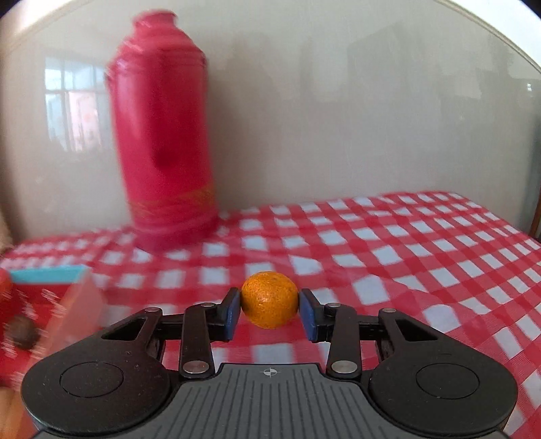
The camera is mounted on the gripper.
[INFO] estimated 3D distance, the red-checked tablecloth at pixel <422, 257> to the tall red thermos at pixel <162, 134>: 14.6 in
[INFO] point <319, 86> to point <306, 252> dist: 12.3 in
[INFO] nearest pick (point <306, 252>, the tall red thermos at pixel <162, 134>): the tall red thermos at pixel <162, 134>
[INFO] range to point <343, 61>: 15.3 in
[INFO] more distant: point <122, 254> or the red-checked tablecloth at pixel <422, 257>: point <122, 254>
